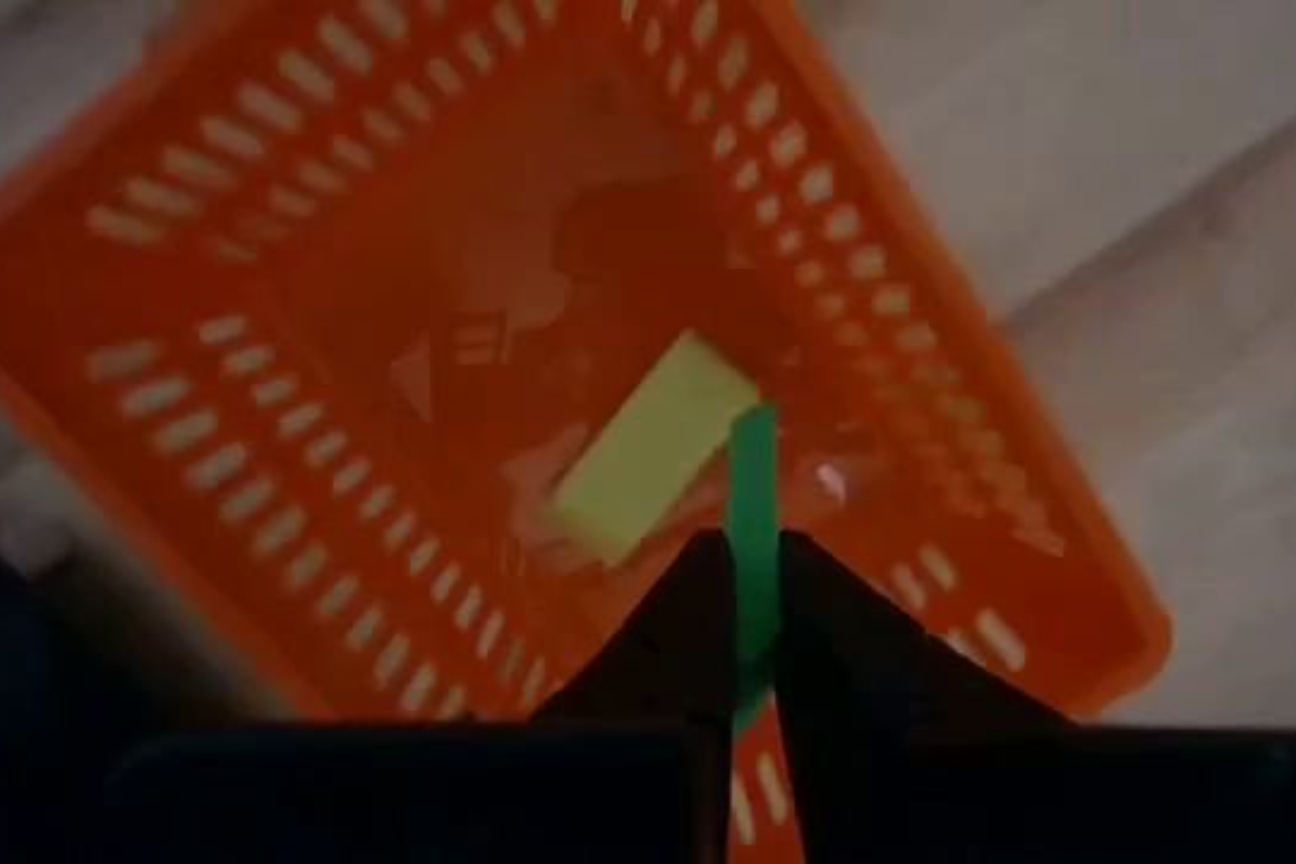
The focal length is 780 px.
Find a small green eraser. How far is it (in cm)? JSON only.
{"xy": [639, 466], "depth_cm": 15.2}
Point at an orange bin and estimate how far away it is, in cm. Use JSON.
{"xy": [313, 301], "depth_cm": 15.1}
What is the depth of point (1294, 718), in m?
0.192
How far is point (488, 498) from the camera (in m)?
0.158
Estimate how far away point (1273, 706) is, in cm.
19.1
